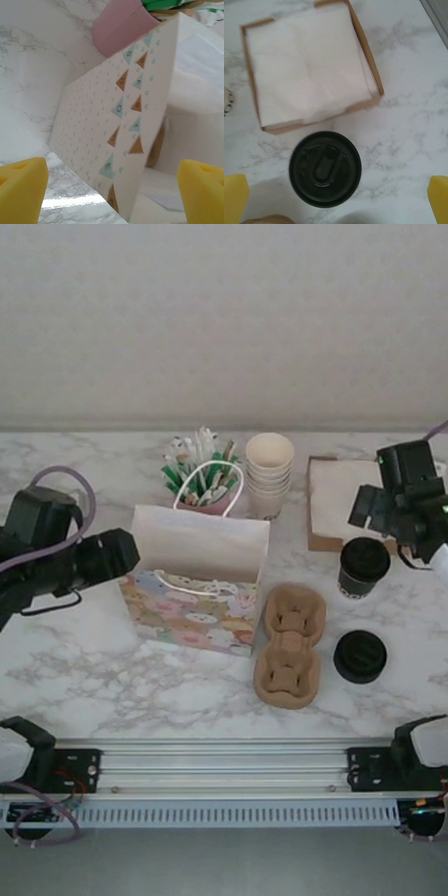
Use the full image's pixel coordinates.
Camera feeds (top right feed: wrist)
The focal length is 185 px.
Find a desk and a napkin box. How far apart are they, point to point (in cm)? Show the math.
Desk: pixel (411, 140), depth ≈ 33.2 cm
Napkin box: pixel (309, 65), depth ≈ 32.6 cm
Difference in the image plane ≈ 22.7 cm
Depth difference = 33.2 − 32.6 = 0.6 cm
Total distance = √(difference in the image plane² + depth difference²) = √(22.7² + 0.6²) = 22.7 cm
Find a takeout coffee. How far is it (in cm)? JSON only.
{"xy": [325, 168], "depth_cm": 20.9}
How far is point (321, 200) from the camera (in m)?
0.21
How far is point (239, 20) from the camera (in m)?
0.41
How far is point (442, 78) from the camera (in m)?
0.35
